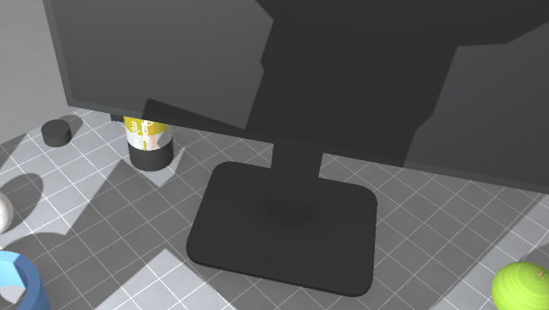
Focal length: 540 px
Work out how far the point at x=29, y=167 is from the camera's viewpoint.
A) 41.0 centimetres
B) 70.4 centimetres
C) 13.9 centimetres
D) 23.9 centimetres
B) 70.4 centimetres

What distance separates the point at x=270, y=282 from the camera?
A) 130.3 centimetres
B) 61.1 centimetres
B) 61.1 centimetres

I need to know which of the point at x=79, y=146 and the monitor at x=347, y=69 is farther from the camera.
A) the point at x=79, y=146
B) the monitor at x=347, y=69
A) the point at x=79, y=146

